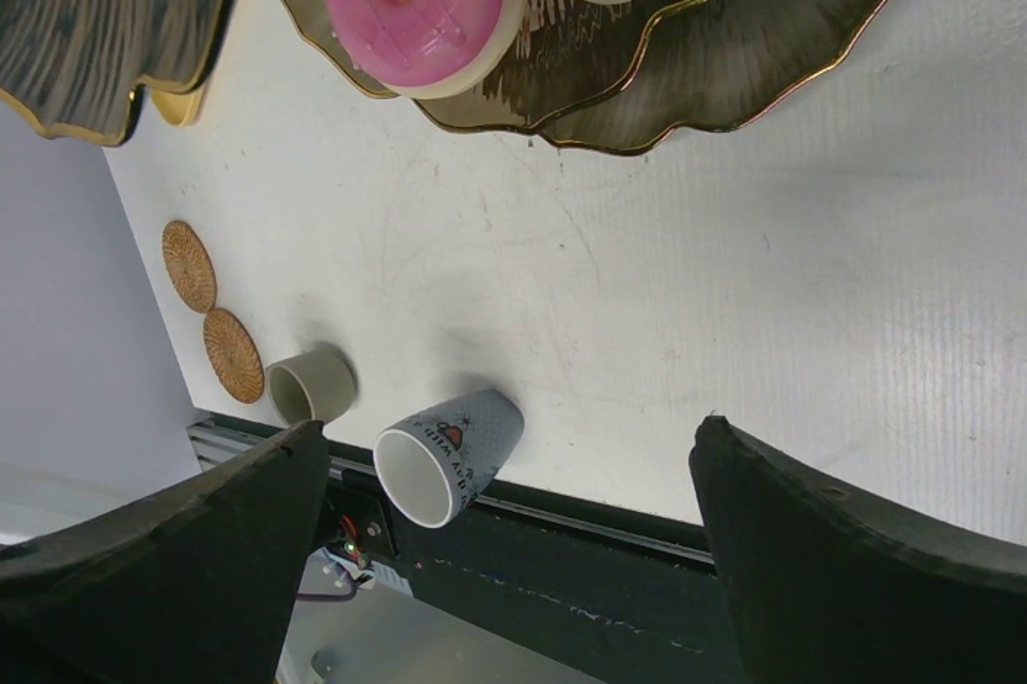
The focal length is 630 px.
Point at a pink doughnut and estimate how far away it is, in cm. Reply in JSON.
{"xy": [425, 44], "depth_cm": 18.7}
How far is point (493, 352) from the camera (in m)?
0.43
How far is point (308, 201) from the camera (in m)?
0.50
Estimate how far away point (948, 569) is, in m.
0.06
